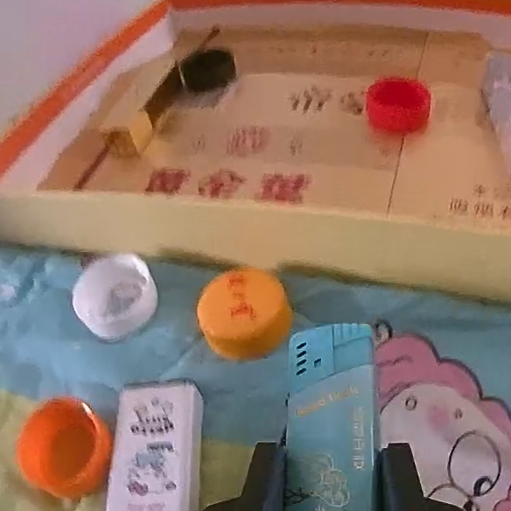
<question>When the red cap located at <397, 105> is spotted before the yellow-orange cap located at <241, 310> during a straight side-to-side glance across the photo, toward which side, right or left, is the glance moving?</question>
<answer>left</answer>
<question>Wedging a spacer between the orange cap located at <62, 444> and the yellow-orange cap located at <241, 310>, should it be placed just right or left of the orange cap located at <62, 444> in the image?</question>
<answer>right</answer>
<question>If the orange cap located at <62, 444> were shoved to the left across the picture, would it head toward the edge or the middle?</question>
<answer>the edge</answer>
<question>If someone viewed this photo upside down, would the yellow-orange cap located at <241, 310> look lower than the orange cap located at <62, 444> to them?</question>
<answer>yes</answer>
